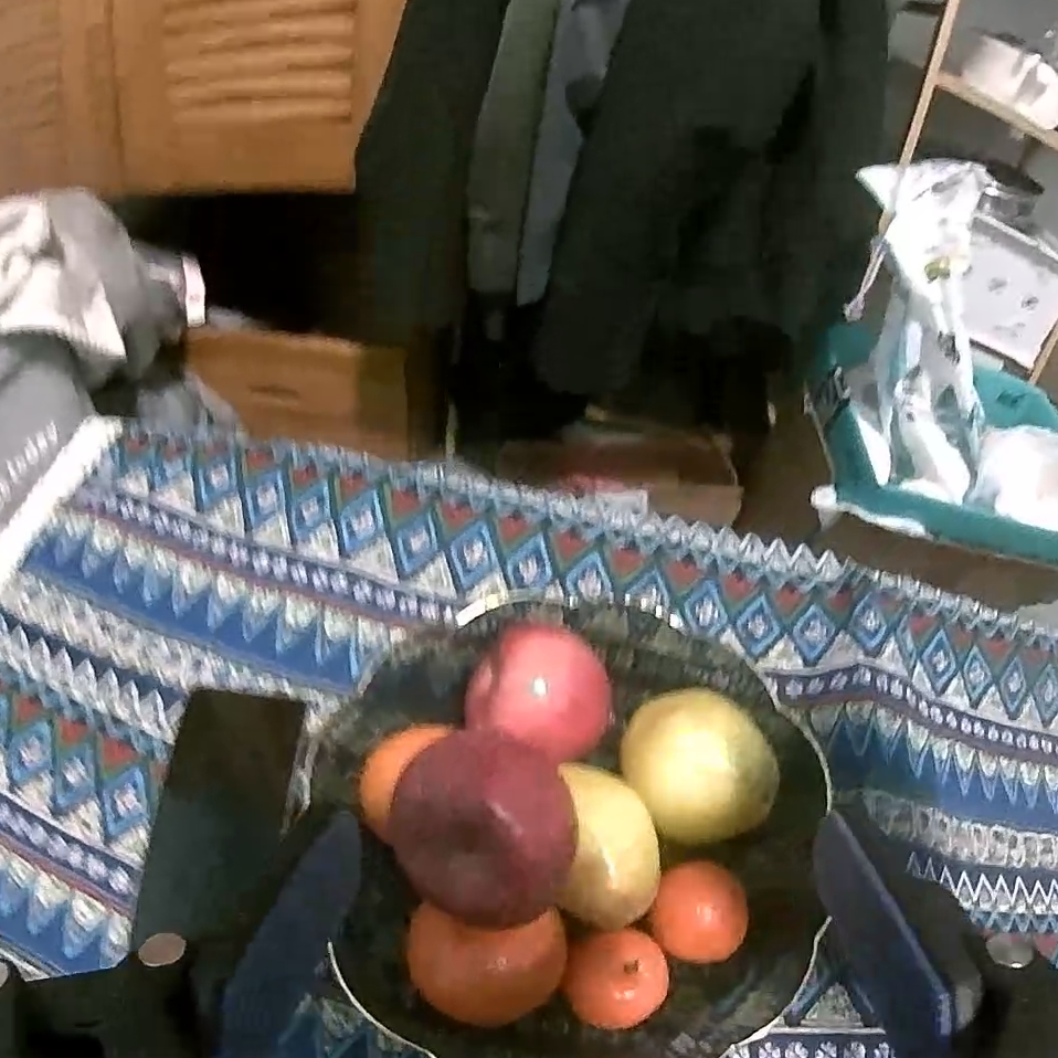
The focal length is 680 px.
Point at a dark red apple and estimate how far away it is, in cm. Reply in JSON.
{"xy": [484, 827], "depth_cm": 21.3}
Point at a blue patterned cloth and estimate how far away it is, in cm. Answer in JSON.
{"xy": [1030, 766], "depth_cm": 38.4}
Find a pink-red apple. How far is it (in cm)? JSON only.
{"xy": [539, 689], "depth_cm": 29.6}
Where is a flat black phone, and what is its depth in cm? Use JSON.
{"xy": [224, 811], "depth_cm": 29.3}
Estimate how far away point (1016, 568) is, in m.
0.598
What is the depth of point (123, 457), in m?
0.382
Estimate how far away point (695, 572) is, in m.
0.411
